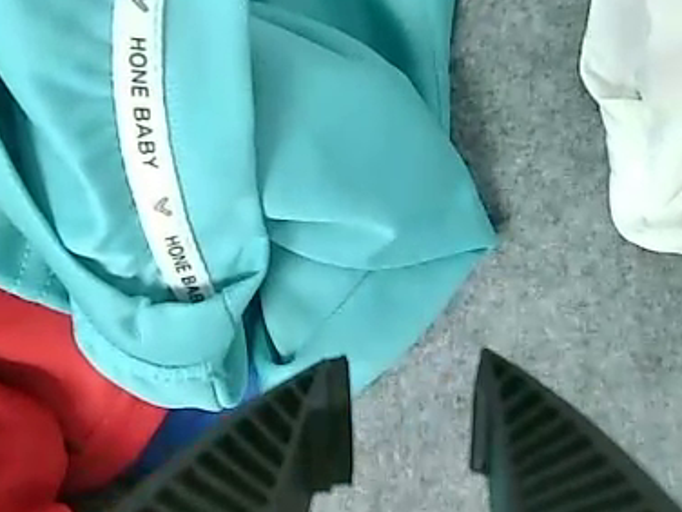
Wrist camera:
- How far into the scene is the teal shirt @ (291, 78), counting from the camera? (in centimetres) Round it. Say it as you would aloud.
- Nineteen centimetres.
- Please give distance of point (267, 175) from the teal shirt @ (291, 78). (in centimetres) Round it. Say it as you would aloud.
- Two centimetres.
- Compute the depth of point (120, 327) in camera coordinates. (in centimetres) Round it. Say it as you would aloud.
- Twenty centimetres.
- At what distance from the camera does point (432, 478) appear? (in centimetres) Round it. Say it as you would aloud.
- Twenty-seven centimetres.
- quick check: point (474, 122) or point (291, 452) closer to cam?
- Point (291, 452).
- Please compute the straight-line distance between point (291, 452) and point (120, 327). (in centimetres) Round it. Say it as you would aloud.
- Ten centimetres.
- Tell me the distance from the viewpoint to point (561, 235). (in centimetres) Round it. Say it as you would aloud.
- Twenty-five centimetres.
